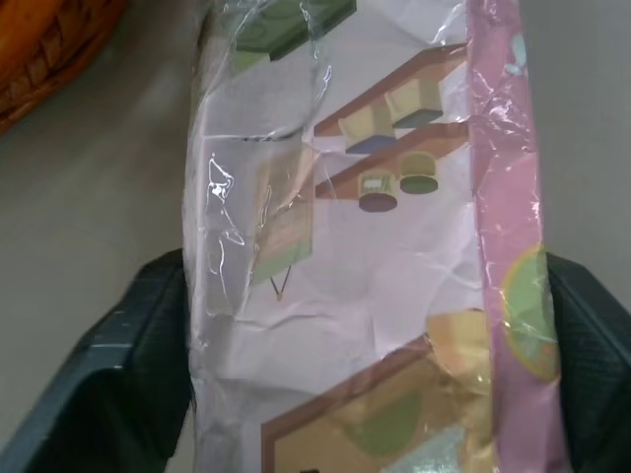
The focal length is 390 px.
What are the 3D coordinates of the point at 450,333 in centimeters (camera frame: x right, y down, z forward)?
(2.2, 1.6, 6.3)

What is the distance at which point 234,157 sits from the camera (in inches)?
2.78

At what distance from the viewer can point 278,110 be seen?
7.3 cm

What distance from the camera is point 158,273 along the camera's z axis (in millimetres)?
76

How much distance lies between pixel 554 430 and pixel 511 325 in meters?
0.019

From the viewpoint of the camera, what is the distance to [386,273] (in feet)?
0.220

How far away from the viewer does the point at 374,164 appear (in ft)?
0.231

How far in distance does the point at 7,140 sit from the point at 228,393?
12.7 centimetres

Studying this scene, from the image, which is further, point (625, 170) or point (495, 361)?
point (625, 170)

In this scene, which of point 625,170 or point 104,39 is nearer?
point 625,170

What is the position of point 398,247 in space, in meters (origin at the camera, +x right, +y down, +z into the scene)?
(0.014, 0.002, 0.068)

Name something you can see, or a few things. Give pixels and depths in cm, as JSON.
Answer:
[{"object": "carton", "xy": [375, 247], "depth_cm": 6.8}]

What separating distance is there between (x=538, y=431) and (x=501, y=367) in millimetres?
12

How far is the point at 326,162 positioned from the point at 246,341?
3.5 cm

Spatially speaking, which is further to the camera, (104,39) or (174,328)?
(104,39)

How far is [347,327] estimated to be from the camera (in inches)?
2.55

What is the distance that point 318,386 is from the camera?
63 mm

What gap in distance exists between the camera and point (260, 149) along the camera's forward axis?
0.234 ft
